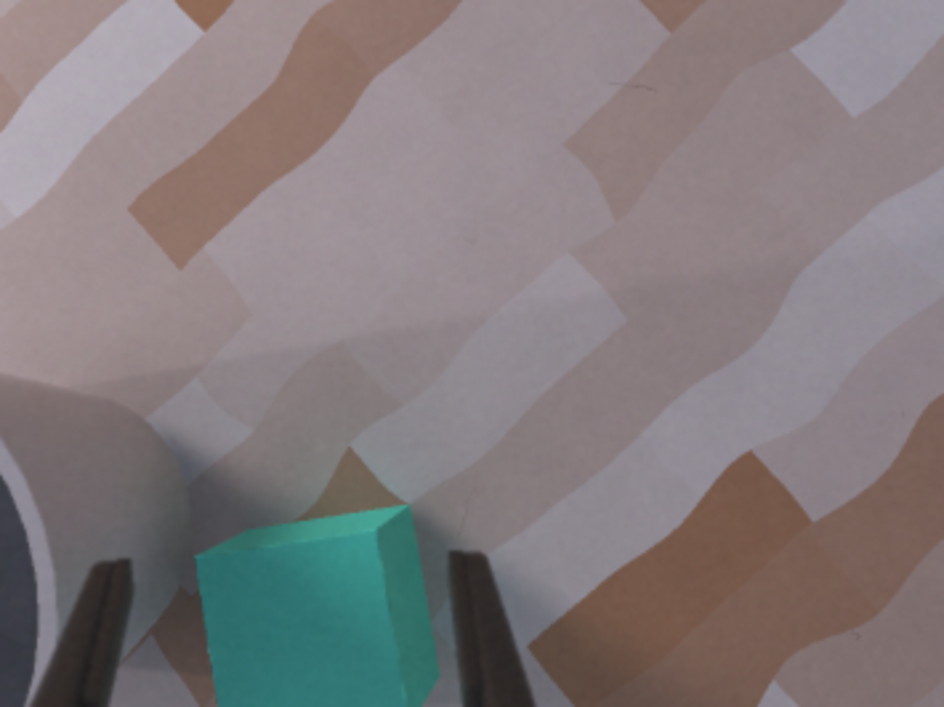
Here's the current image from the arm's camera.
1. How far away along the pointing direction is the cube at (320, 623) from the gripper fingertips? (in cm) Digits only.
7.6
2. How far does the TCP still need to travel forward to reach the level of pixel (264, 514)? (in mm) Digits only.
119
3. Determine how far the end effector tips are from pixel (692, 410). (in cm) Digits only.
14.6
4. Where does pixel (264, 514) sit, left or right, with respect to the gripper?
left
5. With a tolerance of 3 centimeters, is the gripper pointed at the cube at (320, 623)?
No.
